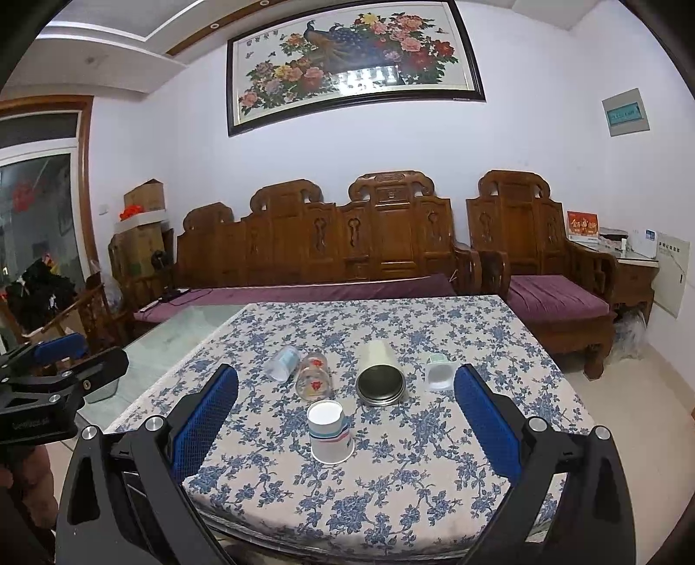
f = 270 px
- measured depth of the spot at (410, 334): 71 centimetres
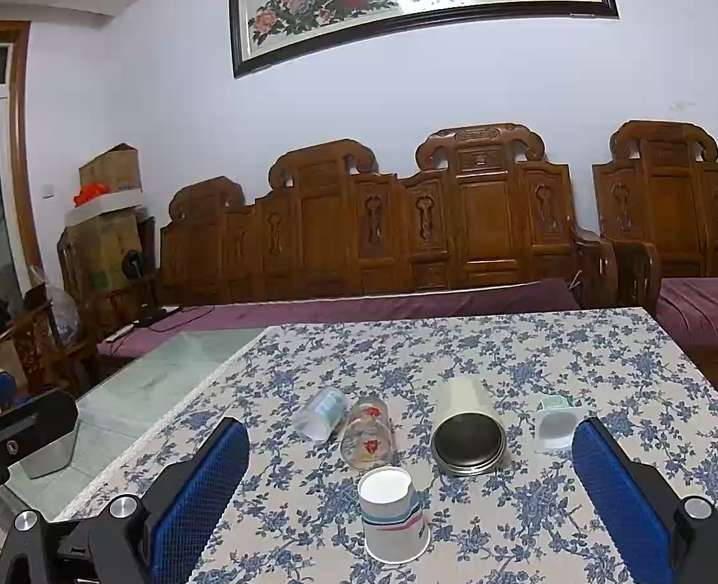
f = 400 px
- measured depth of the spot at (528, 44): 133 centimetres
